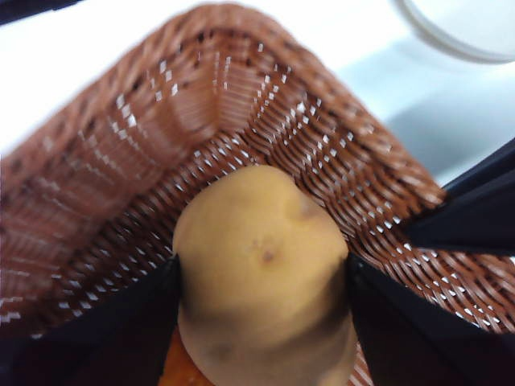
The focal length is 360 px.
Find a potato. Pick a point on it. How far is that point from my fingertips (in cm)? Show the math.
Where the fingertips would meet: pixel (263, 267), depth ≈ 13.3 cm
Potato: pixel (265, 315), depth ≈ 10.6 cm
Ahead = object depth - fingertip depth = 10.6 - 13.3 = -2.7 cm
Right of the fingertips ≈ 0.1 cm
Down from the fingertips ≈ 0.9 cm
Straight-line distance = √(ahead² + right² + down²) = √((-2.7)² + 0.1² + 0.9²) = 2.8 cm
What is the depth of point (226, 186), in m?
0.126
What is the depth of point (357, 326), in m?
0.117
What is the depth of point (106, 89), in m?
0.185
